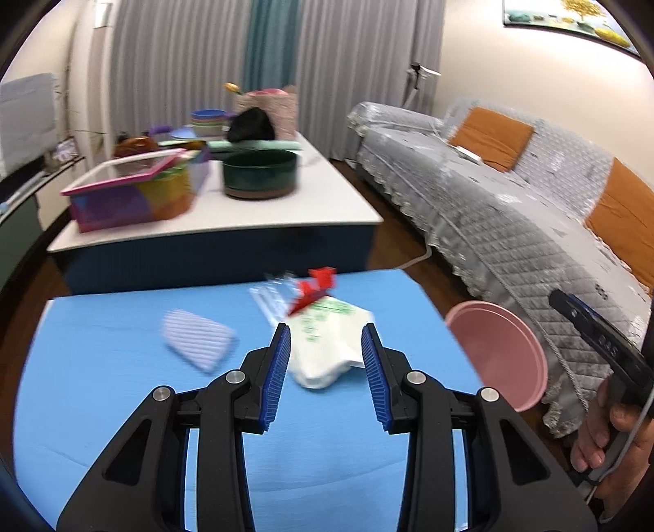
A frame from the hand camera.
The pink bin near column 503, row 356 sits 44.3 cm from the camera.
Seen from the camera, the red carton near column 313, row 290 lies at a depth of 29.8 cm.
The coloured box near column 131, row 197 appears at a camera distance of 27.4 cm.
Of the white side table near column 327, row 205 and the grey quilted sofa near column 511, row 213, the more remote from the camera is the grey quilted sofa.
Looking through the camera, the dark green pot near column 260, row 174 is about 36.6 cm away.
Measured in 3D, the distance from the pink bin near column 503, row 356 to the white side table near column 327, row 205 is 50.4 cm.
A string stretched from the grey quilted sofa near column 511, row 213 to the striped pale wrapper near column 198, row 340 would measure 82.7 cm.
